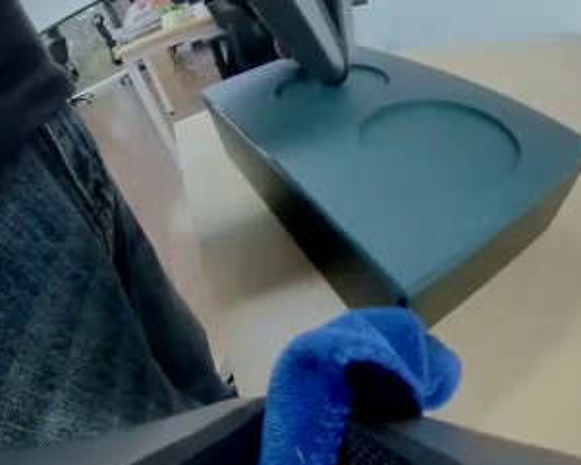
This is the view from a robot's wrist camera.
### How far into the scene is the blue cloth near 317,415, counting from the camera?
It's 7.7 centimeters away.

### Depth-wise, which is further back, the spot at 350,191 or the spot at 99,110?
It's the spot at 99,110.

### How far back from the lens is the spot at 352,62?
Its depth is about 20.8 centimeters.

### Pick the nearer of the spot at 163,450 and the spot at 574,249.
The nearer one is the spot at 163,450.

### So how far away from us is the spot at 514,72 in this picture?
31.6 centimeters, roughly.

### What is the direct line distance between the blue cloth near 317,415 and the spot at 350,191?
I get 8.3 centimeters.

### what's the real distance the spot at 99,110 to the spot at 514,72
406.4 centimeters

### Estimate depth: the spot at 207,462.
Maybe 6.0 centimeters.

